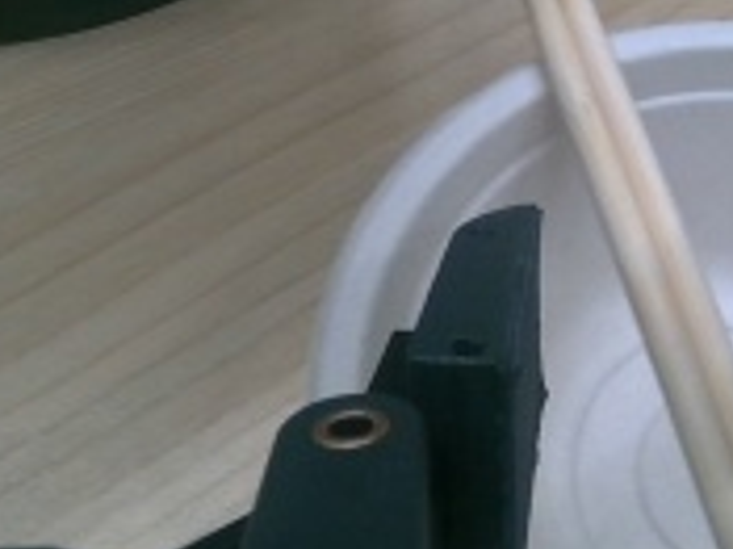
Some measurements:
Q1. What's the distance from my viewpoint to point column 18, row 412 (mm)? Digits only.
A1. 173

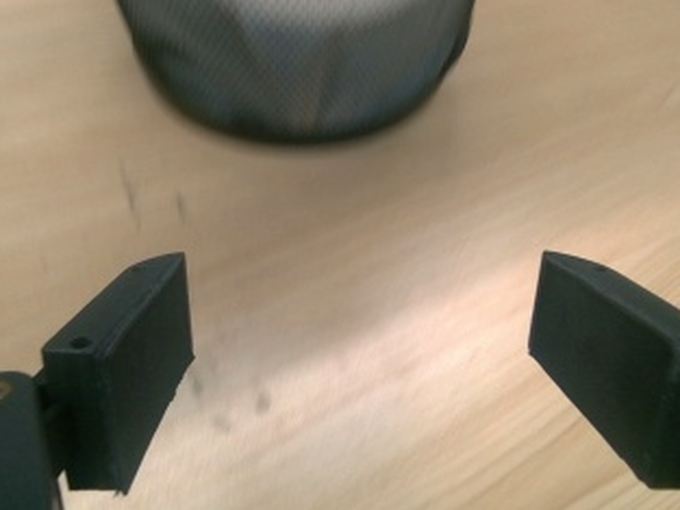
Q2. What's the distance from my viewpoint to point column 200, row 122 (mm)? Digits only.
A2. 245

